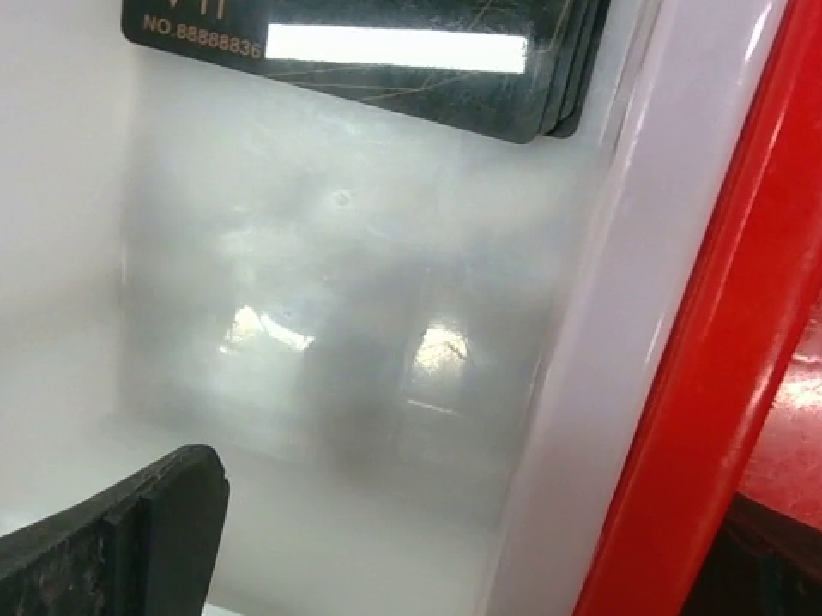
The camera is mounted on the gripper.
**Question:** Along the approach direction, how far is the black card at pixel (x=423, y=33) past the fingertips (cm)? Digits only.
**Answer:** 5

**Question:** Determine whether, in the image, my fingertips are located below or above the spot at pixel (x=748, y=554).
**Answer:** above

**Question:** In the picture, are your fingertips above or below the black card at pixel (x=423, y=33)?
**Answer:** below

